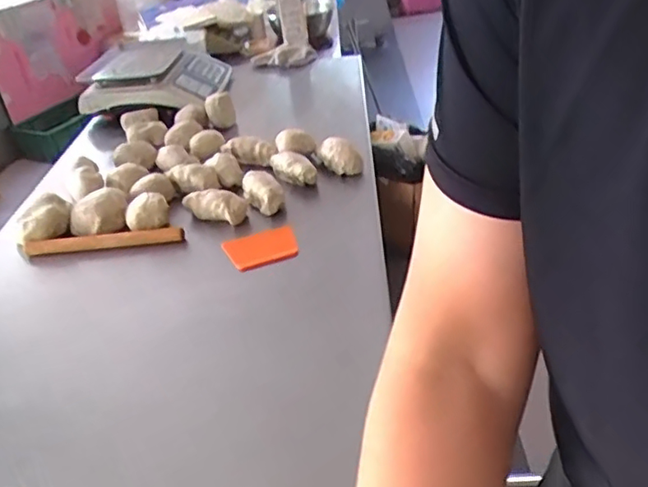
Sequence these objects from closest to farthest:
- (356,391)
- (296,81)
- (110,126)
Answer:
1. (356,391)
2. (110,126)
3. (296,81)

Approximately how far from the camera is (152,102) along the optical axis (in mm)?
1681

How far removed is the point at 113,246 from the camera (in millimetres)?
1146

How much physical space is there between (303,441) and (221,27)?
1.829m

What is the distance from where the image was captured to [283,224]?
1134 mm

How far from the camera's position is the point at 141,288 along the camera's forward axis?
0.995 meters

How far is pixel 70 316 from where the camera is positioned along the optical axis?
3.058 feet

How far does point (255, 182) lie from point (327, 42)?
1.254m

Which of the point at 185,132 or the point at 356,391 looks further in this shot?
the point at 185,132

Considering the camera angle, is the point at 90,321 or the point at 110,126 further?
the point at 110,126

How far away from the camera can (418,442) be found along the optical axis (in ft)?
1.138

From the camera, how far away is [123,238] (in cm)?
113.9

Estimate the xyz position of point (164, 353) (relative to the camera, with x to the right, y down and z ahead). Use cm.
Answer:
(-24.0, 16.6, 89.4)

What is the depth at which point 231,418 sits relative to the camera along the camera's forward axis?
857 mm

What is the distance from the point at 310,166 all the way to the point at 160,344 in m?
0.503

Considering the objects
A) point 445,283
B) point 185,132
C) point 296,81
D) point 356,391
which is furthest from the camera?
point 296,81

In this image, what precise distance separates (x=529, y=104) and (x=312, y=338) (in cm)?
72.8

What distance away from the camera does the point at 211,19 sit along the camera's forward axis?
7.364 feet

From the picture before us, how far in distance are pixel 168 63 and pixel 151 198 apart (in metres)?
0.771

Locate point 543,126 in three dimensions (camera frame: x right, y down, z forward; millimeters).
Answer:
(96, -51, 258)

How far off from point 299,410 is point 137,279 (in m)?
0.373

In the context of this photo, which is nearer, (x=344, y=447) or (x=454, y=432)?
(x=454, y=432)

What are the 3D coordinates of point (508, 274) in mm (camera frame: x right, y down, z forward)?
(99, 17, 318)
